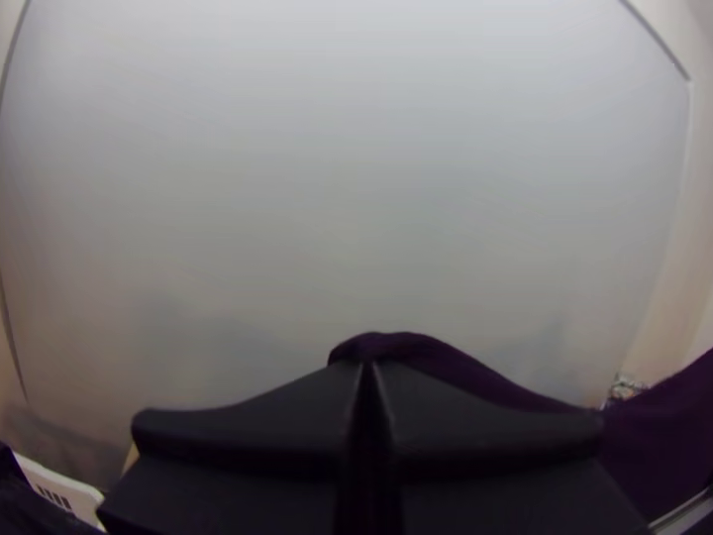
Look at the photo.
Is pixel (283, 275) farther from the camera than pixel (632, 165), or is it the other way around? Answer in a sentence. From the camera's viewpoint, the farther of pixel (283, 275) and pixel (632, 165) is pixel (632, 165).
Checking: how far is pixel (211, 285) from my camera right now? Answer in a sentence. Pixel (211, 285) appears at a camera distance of 53.9cm.
what depth is pixel (473, 220) at
Answer in a sentence. In camera coordinates, pixel (473, 220) has a depth of 61.0cm.
Can you tell how far pixel (301, 29) is from the camera? Answer in a sentence. Seen from the camera, pixel (301, 29) lies at a depth of 43.3cm.
Please report the distance between the lens and pixel (527, 28). Answer in a sentence. The estimated depth of pixel (527, 28) from the camera is 49.6cm.
What is the depth value of pixel (231, 174)? Answer in a sentence. The picture puts pixel (231, 174) at a depth of 49.1cm.
